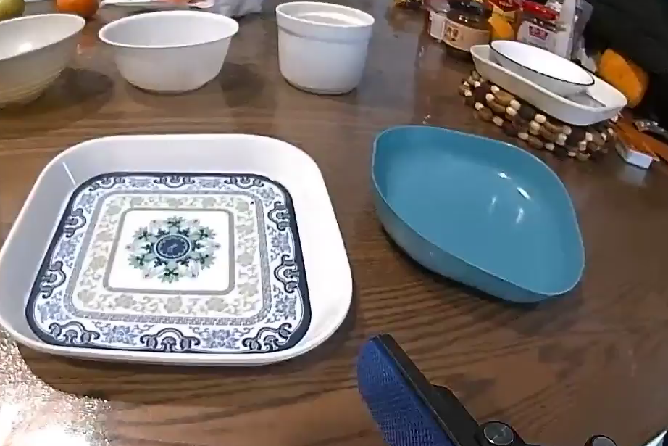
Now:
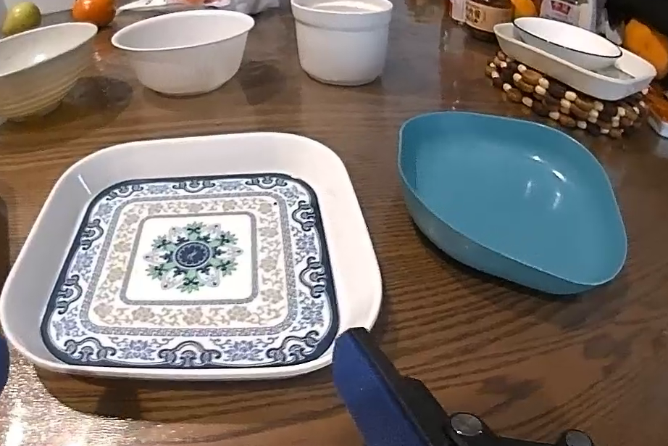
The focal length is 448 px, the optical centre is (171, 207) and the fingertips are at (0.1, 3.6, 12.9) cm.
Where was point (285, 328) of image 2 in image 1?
[260, 319]
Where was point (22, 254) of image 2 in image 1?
[8, 239]
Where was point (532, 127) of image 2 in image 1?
[500, 146]
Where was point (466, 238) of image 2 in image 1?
[432, 246]
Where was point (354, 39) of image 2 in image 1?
[335, 50]
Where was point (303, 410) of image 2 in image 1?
[275, 396]
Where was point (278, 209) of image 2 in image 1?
[255, 208]
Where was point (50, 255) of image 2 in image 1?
[34, 241]
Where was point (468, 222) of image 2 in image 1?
[434, 231]
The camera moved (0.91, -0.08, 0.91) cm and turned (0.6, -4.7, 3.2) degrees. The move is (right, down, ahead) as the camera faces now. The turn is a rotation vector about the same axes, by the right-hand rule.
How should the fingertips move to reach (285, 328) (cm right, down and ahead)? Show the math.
Match in image 1: (260, 319)
Lens distortion: too large to triangulate
Depth by eye ≈ 15.7 cm
Right of the camera ≈ 4.2 cm
Down from the camera ≈ 4.4 cm
From the fingertips = (right, down, depth) - fingertips = (4.2, 4.4, 15.7) - (0.1, 3.6, 12.9) = (4.1, 0.8, 2.8) cm
Between the fingers? no
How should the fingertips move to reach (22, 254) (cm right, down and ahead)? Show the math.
Match in image 1: (8, 239)
Lens distortion: small
Without the rotation = (8, 239) rotated by (-0.6, 4.7, -3.2) degrees = (50, 251)
Shift in x = 50 - 22 = 28 px
Pixels from centre = 50 - 171 = -121 px
Depth = (focal length · move right - pixels from centre · move ahead) / shift = (448 · 0.91 - (-121) · 0.91) / 28 = (407.68 - (-110.11)) / 28 = 517.79 / 28 = 18.5 cm
Right of the camera ≈ -6.4 cm
Down from the camera ≈ 2.0 cm
From the fingertips = (right, down, depth) - fingertips = (-6.4, 2.0, 18.5) - (0.1, 3.6, 12.9) = (-6.5, -1.6, 5.6) cm
Between the fingers? no
